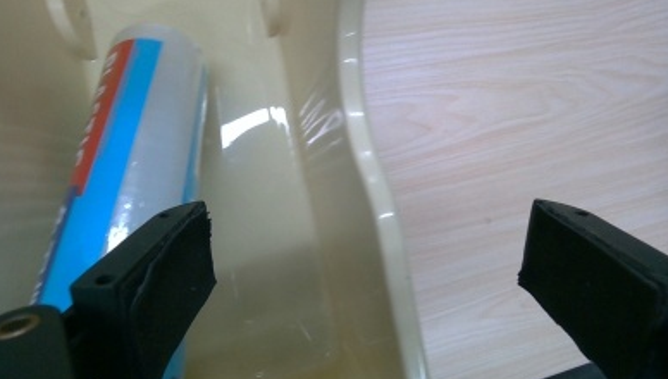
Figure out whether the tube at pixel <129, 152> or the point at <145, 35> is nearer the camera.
The tube at pixel <129, 152> is closer.

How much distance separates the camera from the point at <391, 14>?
0.303 meters or so.

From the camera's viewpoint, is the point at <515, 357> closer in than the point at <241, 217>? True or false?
false

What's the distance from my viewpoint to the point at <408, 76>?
Estimated at 0.307 meters.

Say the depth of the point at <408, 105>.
About 0.307 meters.

